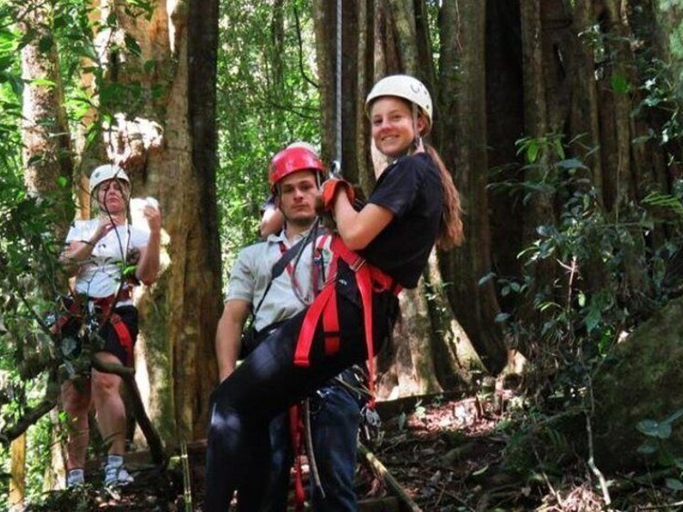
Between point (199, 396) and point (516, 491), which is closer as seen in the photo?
point (516, 491)

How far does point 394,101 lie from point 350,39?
17.7 feet

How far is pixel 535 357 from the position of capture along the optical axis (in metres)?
5.93

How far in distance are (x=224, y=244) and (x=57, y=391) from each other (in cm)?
1209

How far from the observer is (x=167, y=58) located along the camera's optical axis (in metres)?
7.17

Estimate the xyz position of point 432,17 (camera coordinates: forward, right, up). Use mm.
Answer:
(11748, 989, 2602)

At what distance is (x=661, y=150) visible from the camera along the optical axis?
8.14m

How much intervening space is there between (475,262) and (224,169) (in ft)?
21.9

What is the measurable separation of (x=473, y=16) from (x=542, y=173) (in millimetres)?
2486

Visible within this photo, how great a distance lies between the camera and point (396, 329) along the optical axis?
8.08 meters

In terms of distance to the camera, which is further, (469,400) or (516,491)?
(469,400)

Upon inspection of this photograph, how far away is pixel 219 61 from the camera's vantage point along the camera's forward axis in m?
13.5

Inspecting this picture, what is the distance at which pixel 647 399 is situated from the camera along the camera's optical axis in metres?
4.83

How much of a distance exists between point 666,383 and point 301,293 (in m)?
1.89

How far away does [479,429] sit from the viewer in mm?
6553

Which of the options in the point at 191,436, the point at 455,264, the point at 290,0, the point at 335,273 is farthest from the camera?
the point at 290,0

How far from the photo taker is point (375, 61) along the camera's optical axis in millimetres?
8382

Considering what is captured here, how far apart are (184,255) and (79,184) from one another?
7.78 feet

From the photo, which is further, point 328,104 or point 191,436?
point 328,104

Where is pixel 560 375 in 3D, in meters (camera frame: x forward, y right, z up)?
(5.54, 1.13, -0.62)

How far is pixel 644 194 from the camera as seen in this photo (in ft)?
25.9

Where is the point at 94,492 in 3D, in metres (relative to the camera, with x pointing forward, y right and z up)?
(5.16, -1.18, -1.13)

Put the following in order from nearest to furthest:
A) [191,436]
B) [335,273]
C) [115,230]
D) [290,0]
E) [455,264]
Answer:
[335,273], [115,230], [191,436], [455,264], [290,0]
